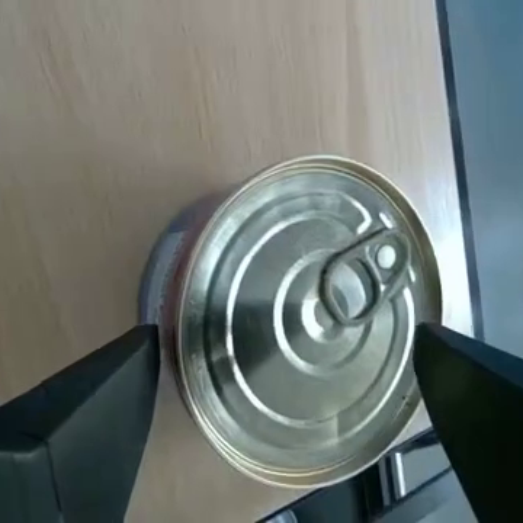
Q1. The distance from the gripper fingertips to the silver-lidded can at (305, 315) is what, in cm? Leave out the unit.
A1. 1.0

